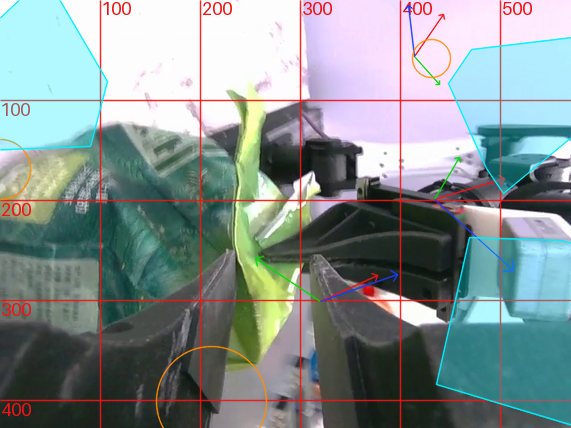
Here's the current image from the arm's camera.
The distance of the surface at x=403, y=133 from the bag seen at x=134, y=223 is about 0.704 metres.
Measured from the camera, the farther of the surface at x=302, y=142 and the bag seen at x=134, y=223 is the surface at x=302, y=142.
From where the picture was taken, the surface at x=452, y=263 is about 0.207 metres away.
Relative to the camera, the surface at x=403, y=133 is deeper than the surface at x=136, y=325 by 0.704 metres.
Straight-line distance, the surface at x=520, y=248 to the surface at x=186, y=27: 0.378 metres.
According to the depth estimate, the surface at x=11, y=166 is 0.216 metres from the camera.
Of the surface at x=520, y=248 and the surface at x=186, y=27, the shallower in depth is the surface at x=520, y=248.
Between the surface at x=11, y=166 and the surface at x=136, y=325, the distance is 0.206 metres.
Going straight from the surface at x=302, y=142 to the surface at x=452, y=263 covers 0.562 metres.
